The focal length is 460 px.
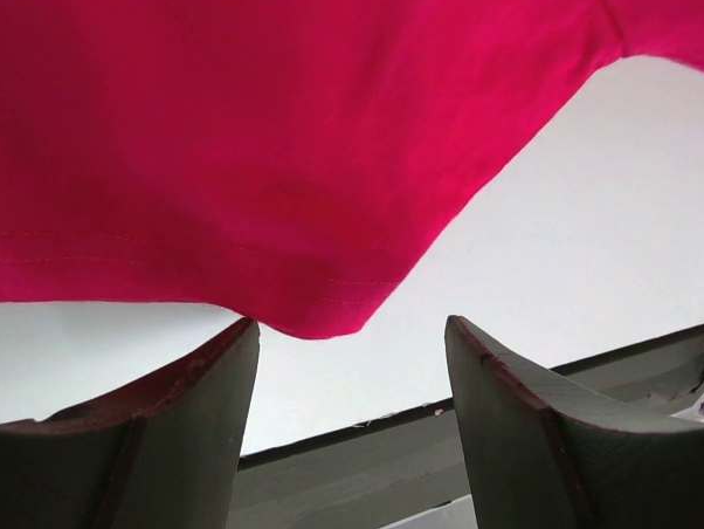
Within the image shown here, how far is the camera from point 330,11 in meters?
0.100

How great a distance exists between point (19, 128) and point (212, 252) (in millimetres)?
53

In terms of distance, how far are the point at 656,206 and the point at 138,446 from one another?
24.5cm

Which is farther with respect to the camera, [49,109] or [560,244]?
[560,244]

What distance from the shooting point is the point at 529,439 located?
0.259ft

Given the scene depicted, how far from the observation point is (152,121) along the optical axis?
10.7 centimetres

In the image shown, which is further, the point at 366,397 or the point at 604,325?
the point at 604,325

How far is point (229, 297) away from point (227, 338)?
0.023 metres

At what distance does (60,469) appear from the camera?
0.169ft

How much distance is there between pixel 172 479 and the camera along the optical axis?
8.0 cm

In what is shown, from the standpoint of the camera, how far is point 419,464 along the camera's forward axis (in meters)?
0.282

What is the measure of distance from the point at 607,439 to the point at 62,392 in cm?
16.2

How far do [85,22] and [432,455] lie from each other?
0.898ft

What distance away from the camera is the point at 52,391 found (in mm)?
149

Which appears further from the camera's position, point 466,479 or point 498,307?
point 466,479

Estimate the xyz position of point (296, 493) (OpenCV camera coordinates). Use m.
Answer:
(-0.030, 0.125, 0.246)

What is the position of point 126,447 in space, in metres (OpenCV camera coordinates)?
(-0.032, 0.026, 0.065)

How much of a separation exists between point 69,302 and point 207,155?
0.063m

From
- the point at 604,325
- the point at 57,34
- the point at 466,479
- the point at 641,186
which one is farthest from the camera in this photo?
the point at 466,479

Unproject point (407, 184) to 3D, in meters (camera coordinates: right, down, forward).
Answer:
(0.017, -0.025, 0.141)

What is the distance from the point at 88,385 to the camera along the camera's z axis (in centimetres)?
15.4

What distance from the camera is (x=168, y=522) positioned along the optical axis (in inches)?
3.11

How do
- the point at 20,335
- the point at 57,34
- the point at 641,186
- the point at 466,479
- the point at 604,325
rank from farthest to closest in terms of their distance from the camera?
the point at 466,479, the point at 604,325, the point at 641,186, the point at 20,335, the point at 57,34
